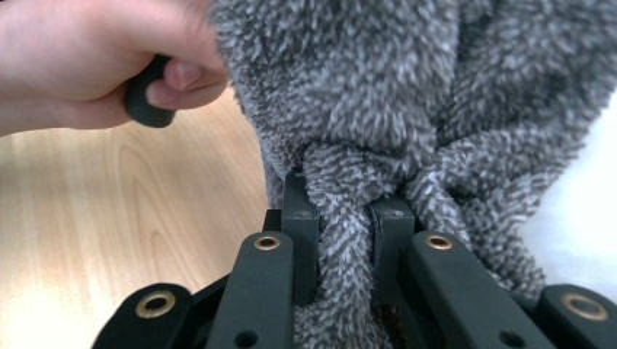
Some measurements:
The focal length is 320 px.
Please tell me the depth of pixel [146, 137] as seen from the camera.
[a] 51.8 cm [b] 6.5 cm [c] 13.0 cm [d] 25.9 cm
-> d
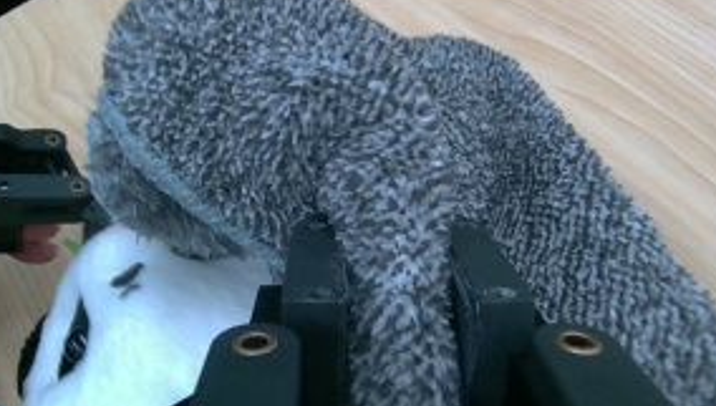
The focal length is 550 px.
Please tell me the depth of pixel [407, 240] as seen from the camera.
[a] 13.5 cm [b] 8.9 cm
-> b
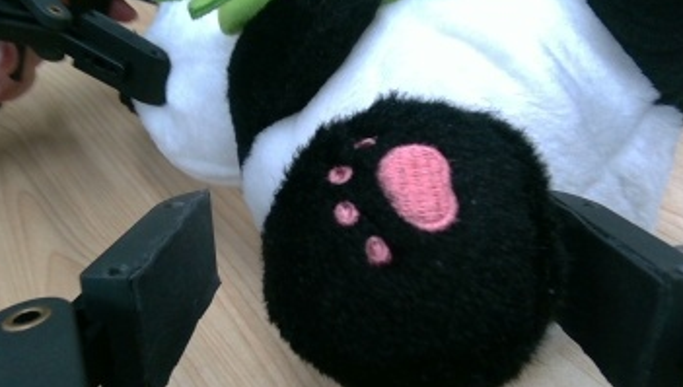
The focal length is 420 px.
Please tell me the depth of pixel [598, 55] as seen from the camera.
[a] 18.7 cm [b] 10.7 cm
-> b
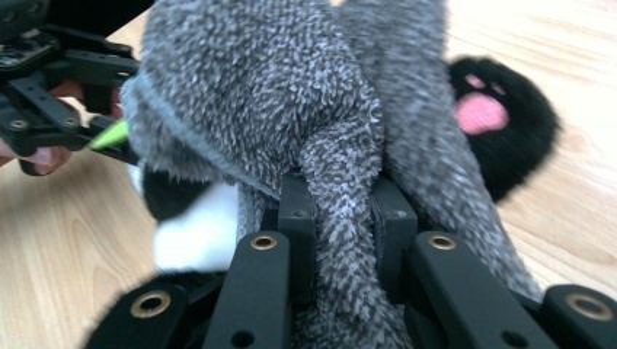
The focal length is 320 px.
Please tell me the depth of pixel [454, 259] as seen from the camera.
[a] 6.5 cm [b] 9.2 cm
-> a
